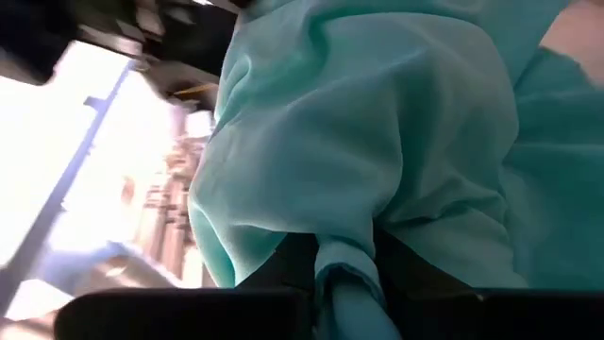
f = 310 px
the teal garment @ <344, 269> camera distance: 7 cm.
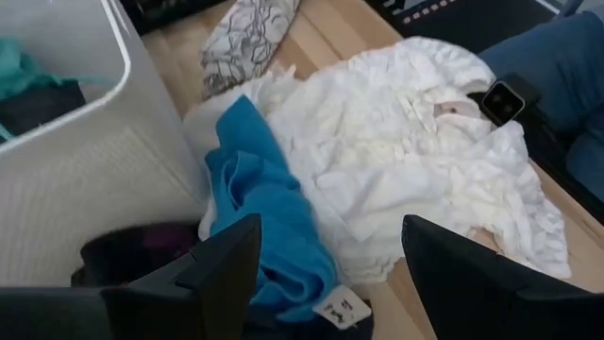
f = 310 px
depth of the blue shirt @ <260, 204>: 26 cm.
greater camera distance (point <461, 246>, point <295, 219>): Point <295, 219>.
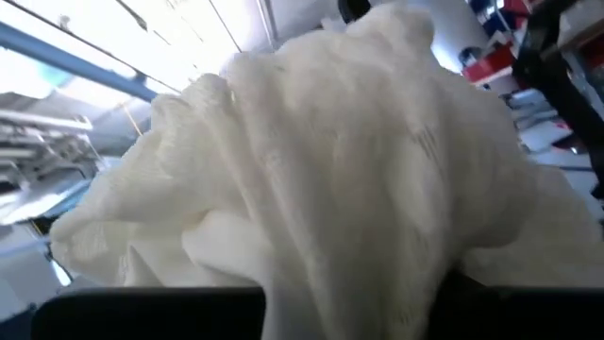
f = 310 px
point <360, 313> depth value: 6 cm.
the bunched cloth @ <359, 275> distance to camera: 6 cm.
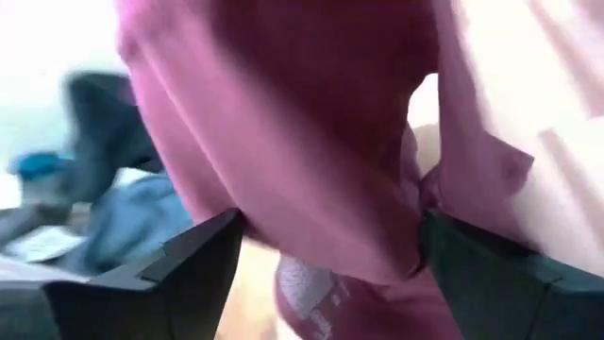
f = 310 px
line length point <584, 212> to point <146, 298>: 21 cm.
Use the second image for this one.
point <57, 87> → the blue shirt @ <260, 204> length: 30 cm.
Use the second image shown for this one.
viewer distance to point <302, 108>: 39 cm.
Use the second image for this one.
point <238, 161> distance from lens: 29 cm.
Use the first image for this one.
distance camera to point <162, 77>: 20 cm.
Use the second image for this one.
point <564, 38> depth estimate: 67 cm.
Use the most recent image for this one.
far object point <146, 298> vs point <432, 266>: Point <432, 266>.
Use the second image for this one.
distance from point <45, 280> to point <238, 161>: 21 cm.
